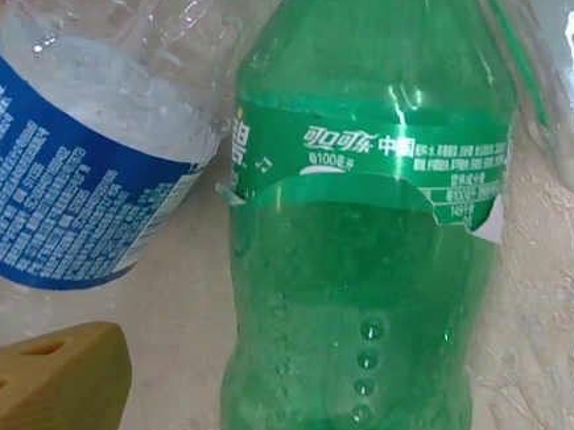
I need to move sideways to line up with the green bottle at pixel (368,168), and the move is 0.4 cm right.
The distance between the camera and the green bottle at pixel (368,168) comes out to 8.9 cm.
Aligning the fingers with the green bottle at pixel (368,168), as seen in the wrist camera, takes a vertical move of 3.0 cm up.
